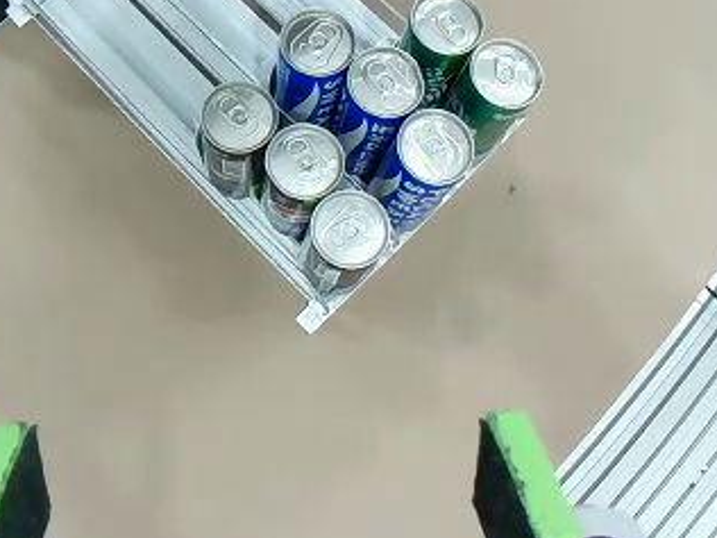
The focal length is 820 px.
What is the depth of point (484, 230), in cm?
64.9
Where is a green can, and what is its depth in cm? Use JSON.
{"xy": [502, 80], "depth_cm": 53.3}
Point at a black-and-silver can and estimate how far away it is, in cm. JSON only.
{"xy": [307, 155], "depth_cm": 52.9}
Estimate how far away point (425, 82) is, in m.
0.534
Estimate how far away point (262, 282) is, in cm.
63.2
